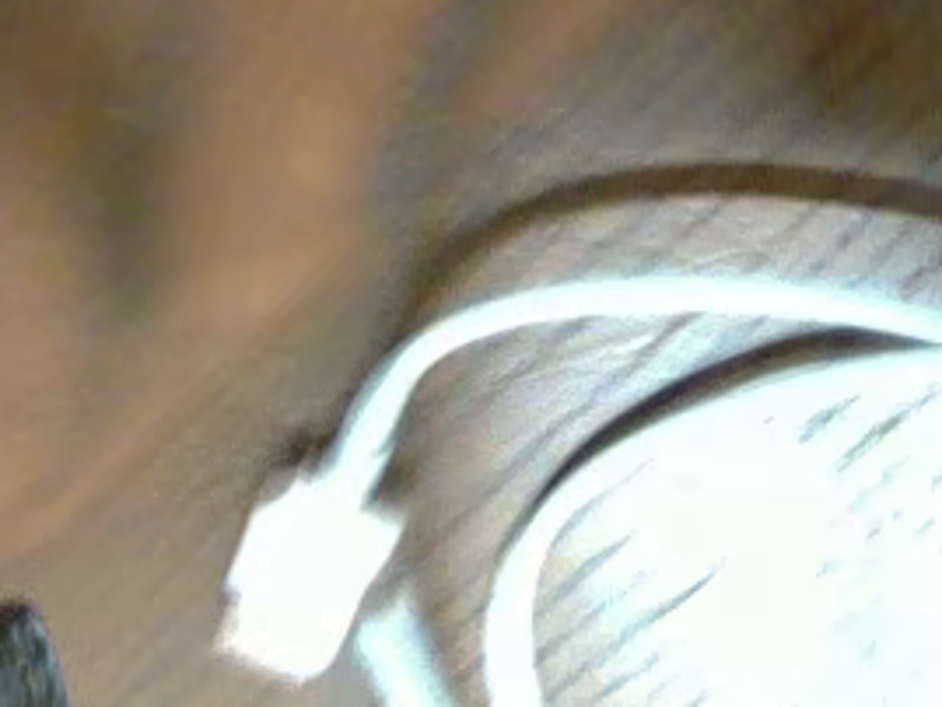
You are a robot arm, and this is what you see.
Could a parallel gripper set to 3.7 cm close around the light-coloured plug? yes
